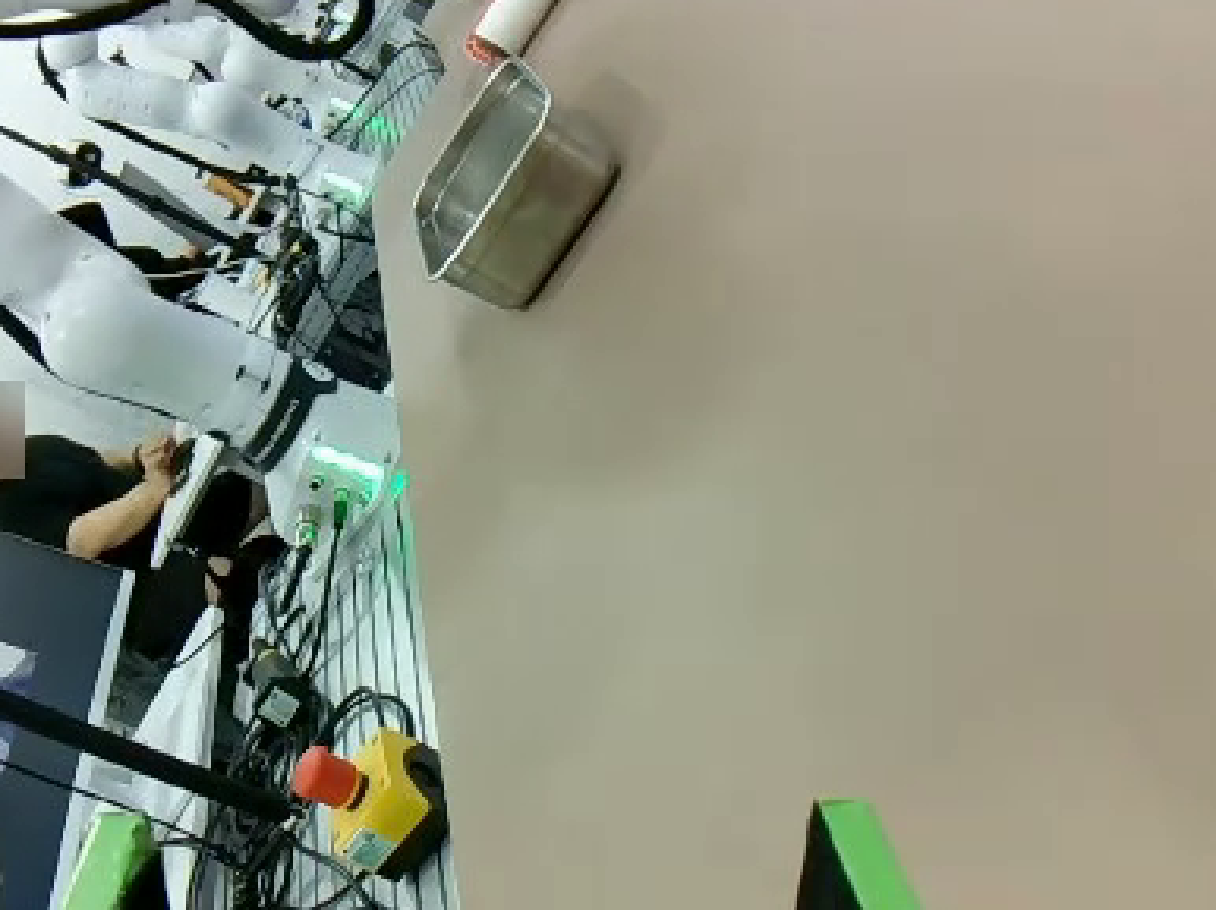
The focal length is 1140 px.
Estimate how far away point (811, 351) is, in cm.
38.9
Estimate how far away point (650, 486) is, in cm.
44.6
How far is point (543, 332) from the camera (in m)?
0.618
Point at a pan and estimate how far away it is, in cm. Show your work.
Position in the image: (511, 184)
Opposite edges: (454, 287), (565, 111)
Span in the image = √((565 - 454)² + (287 - 111)²) = 208 px
Real span ≈ 11.7 cm
Depth = focal length · real span / span in the image = 1140 · 11.7 / 208 = 64.1 cm
